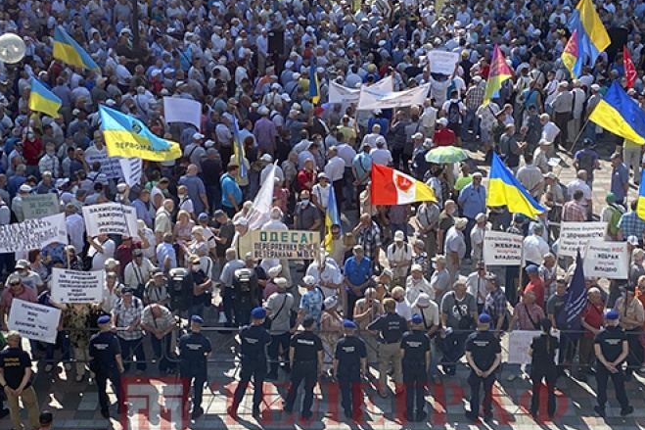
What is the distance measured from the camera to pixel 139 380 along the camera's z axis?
53.8 ft

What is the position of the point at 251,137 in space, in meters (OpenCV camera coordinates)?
(-1.33, -1.44, 21.96)

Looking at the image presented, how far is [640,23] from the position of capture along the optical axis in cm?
3379

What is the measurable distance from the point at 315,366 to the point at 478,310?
2818 millimetres

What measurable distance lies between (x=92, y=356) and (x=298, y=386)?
2.73 meters

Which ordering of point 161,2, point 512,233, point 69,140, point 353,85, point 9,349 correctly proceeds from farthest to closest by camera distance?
point 161,2 → point 353,85 → point 69,140 → point 512,233 → point 9,349

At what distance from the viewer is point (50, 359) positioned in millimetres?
16659

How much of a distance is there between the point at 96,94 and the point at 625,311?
1271 cm

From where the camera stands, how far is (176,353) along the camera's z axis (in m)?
16.8

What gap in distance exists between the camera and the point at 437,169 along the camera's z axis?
21212 millimetres

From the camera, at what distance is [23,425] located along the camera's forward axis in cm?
1538

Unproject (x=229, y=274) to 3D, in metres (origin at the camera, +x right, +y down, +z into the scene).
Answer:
(-1.37, 0.88, 17.33)

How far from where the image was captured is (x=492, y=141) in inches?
997

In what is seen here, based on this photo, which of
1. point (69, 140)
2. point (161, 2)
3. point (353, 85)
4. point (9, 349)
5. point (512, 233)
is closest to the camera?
point (9, 349)

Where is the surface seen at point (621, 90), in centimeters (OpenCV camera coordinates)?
(516, -215, 2020)

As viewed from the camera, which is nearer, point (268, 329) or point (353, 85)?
point (268, 329)

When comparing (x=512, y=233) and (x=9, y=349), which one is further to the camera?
(x=512, y=233)

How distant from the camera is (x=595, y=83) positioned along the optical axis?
90.0 ft

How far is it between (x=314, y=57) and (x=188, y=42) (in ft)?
11.1

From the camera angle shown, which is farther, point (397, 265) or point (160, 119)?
point (160, 119)

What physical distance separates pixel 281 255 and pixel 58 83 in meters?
9.67

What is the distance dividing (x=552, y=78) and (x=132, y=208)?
12.6 m

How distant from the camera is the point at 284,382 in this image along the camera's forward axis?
16.4 metres
